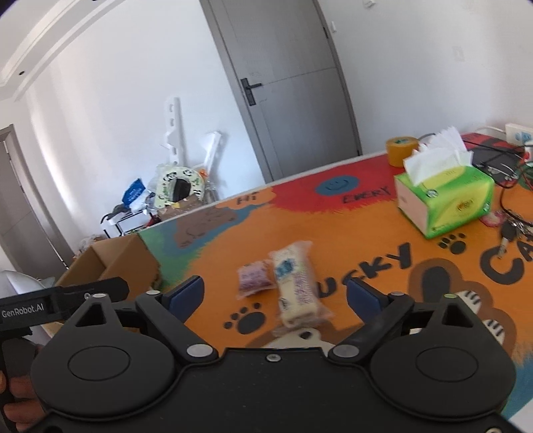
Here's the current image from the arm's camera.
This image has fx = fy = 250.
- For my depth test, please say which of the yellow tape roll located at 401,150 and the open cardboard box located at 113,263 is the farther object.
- The yellow tape roll.
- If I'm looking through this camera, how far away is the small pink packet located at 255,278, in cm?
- ~30.1 cm.
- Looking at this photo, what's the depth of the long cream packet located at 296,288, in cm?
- ~25.1 cm.
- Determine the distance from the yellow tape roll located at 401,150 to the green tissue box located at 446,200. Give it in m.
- ~0.257 m.
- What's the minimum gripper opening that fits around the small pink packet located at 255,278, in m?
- ~0.041 m.
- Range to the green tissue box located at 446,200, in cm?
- ~25.0 cm.
